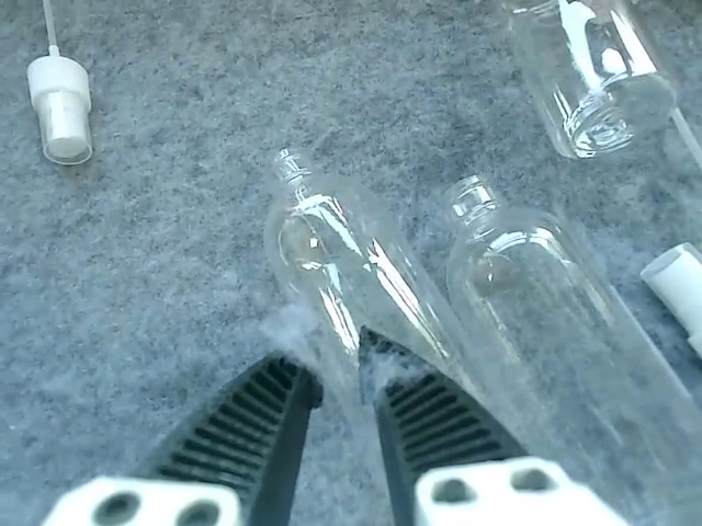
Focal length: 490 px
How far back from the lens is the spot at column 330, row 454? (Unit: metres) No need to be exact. 0.15 m.
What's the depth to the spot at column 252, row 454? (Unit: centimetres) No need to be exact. 9 cm.
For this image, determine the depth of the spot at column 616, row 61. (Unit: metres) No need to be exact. 0.17 m.
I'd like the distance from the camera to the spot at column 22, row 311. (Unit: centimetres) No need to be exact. 19 cm.
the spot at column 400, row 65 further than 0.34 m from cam No.
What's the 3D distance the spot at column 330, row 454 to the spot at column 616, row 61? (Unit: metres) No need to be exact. 0.16 m.
